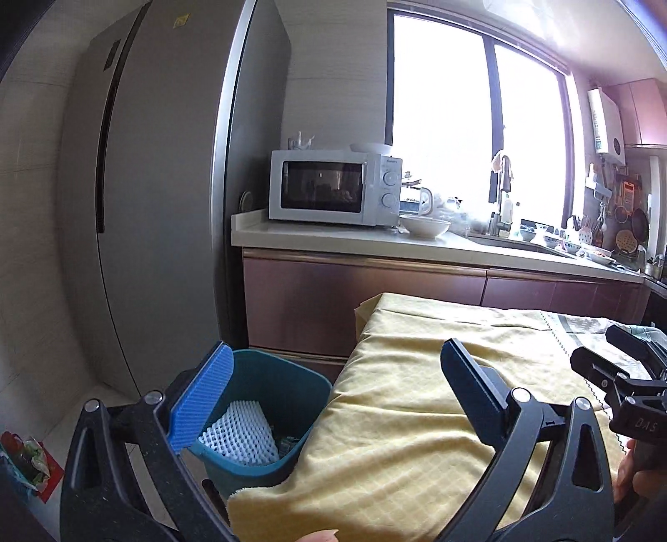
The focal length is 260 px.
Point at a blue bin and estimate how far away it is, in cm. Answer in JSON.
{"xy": [290, 392], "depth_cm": 35.9}
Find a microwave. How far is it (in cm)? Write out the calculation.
Location: (339, 187)
Endpoints: (269, 182), (400, 191)
Size in the image = √((400 − 269)² + (191 − 182)²) = 131 px
Real size ≈ 44.1 cm
Distance from the camera = focal length × real size / size in the image = 260 × 44.1 / 131 = 87.5 cm
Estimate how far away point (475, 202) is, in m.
1.113
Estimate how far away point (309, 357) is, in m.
0.763
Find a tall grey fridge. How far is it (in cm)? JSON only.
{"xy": [174, 111], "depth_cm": 48.6}
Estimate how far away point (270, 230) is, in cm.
71.2
